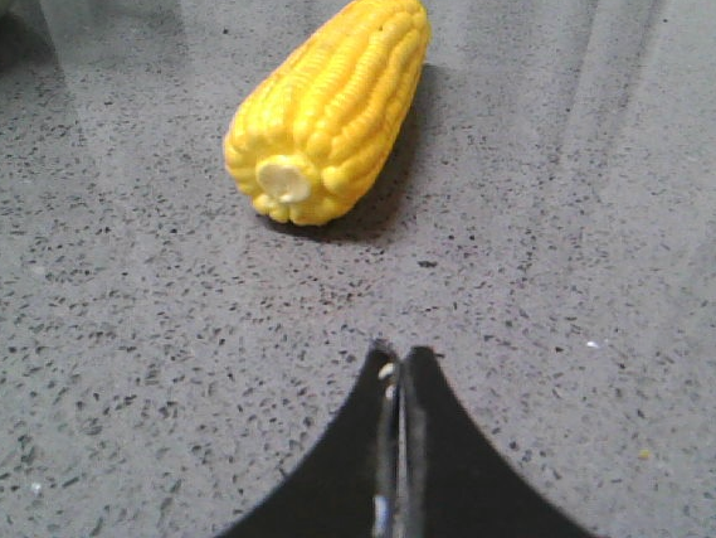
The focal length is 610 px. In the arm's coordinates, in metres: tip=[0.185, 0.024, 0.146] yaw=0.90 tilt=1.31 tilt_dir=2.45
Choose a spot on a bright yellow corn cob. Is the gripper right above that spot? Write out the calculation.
Bright yellow corn cob: at (331, 103)
Where the gripper would land: (394, 505)
Offset right in the image ≈ -0.022 m
Offset up in the image ≈ 0.108 m
Image right, in the arm's axes = (cos(yaw), sin(yaw)) = (cos(0.90), sin(0.90)) = (0.622, 0.783)
Image up, in the arm's axes = (-sin(yaw), cos(yaw)) = (-0.783, 0.622)
Move = offset right · image right + offset up · image up = -0.022 · (0.622, 0.783) + 0.108 · (-0.783, 0.622) = (-0.098, 0.050) m
Goal = tip + move = (0.185, 0.024) + (-0.098, 0.050) = (0.087, 0.074) m
Distance to move = √((-0.098)² + 0.050²) = 0.110 m
Lined up (within 0.02 m)? 0.110 ≥ 0.02, so no
